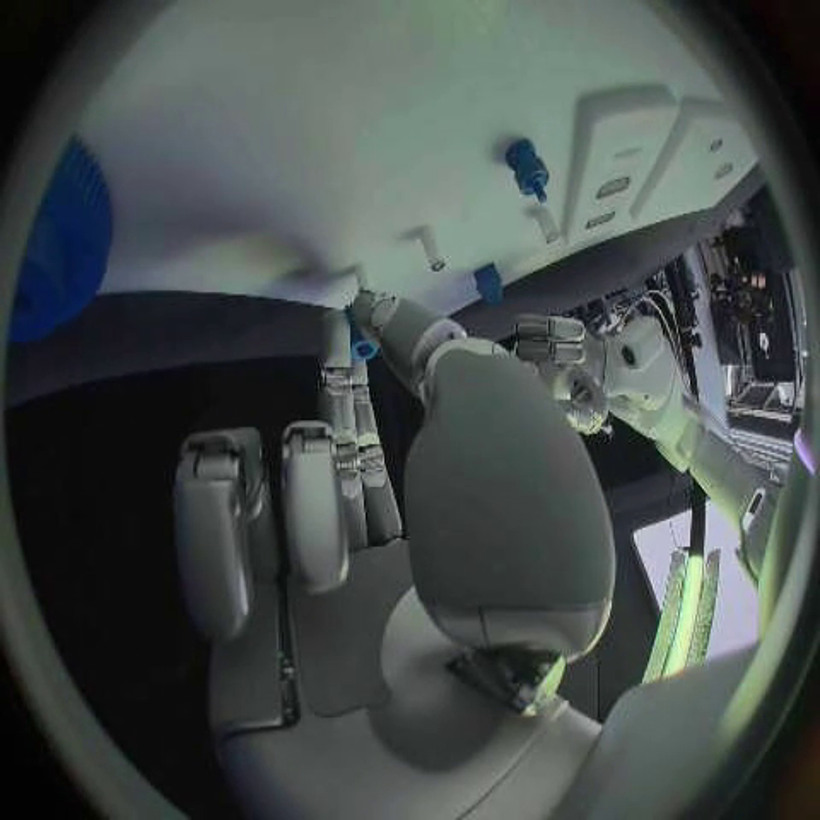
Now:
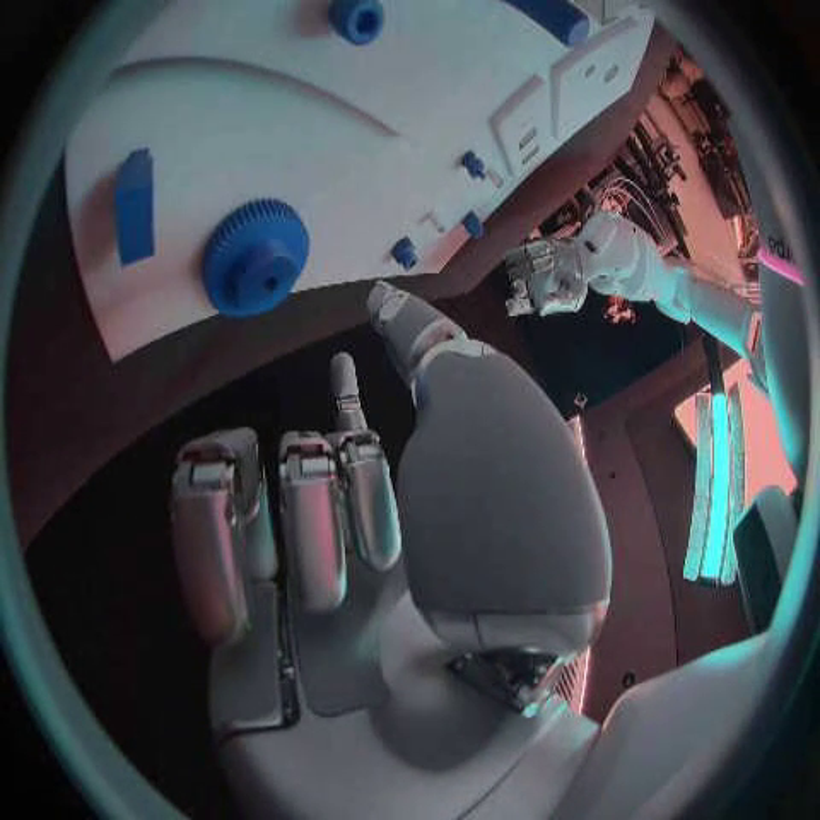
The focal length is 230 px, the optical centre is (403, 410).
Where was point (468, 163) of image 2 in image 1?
[519, 161]
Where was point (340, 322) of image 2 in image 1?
[269, 347]
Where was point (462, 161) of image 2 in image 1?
[507, 152]
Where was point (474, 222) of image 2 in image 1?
[493, 280]
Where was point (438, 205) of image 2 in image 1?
[444, 222]
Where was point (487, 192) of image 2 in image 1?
[526, 240]
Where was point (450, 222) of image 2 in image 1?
[458, 264]
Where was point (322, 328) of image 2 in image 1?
[235, 349]
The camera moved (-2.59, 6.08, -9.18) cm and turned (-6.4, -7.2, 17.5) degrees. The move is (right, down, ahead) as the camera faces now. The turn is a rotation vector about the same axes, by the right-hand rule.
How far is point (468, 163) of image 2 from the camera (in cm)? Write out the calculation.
Same point in image 1: (519, 161)
Lens distortion: too large to triangulate
Estimated depth ≈ 14.1 cm
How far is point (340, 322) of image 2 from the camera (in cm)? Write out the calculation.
Same point in image 1: (269, 347)
Lens distortion: too large to triangulate
Estimated depth ≈ 28.2 cm
